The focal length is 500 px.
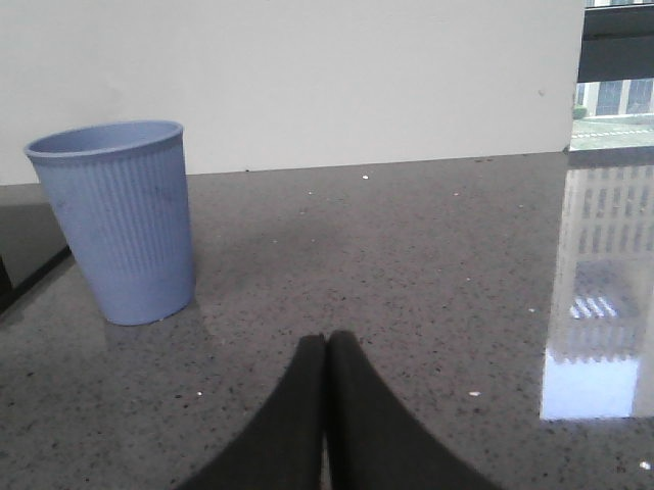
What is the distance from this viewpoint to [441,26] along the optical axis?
52.4cm

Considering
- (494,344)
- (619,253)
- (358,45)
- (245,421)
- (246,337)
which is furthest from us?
(358,45)

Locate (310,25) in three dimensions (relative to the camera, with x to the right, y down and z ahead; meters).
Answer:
(-0.022, -0.222, 0.531)

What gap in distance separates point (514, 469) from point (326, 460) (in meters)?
0.070

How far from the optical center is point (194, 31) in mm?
538

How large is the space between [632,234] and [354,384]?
0.350 m

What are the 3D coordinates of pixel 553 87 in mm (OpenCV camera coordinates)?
(237, -157, 537)

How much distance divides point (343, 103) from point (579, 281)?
334 millimetres

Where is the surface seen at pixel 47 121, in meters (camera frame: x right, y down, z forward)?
(-0.325, -0.129, 0.579)

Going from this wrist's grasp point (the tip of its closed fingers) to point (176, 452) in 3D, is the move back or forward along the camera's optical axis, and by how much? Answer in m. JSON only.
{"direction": "forward", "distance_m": 0.090}

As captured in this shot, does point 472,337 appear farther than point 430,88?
No

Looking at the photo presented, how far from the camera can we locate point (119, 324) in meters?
0.300

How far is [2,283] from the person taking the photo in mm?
352

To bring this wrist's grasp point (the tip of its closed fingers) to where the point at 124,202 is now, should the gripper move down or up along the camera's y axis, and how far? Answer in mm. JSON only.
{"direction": "up", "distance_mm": 48}

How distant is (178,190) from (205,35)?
0.321 m

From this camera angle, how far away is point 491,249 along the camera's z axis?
14.10 inches

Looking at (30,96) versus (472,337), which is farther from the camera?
(30,96)

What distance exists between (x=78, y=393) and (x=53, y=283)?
14.2cm

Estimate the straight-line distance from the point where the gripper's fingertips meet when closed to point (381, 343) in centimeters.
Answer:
15.1

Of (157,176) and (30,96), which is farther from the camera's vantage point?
(30,96)

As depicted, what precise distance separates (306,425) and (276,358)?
0.188 metres

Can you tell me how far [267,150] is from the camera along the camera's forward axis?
58.2 cm

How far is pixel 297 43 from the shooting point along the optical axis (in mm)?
539

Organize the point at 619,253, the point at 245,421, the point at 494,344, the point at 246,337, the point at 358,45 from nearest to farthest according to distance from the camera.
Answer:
1. the point at 245,421
2. the point at 494,344
3. the point at 246,337
4. the point at 619,253
5. the point at 358,45

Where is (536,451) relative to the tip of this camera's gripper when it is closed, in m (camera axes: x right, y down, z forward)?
(0.079, 0.052, 0.077)

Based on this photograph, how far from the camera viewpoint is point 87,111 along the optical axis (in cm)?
57.2

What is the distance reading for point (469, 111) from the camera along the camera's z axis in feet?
1.812
